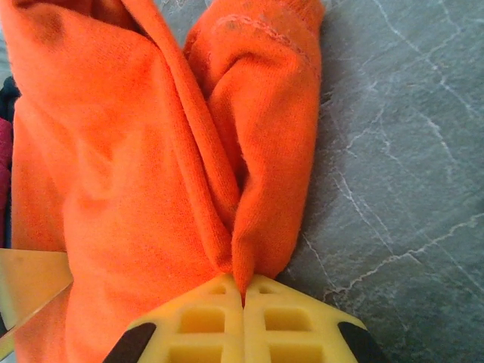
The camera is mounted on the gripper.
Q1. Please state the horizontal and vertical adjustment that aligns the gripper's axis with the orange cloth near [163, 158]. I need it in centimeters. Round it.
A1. Left 3 cm, then up 4 cm

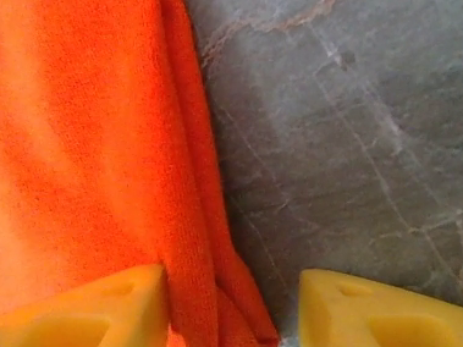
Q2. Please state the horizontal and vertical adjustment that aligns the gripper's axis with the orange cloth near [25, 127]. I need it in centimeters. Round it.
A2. Left 5 cm, then up 2 cm

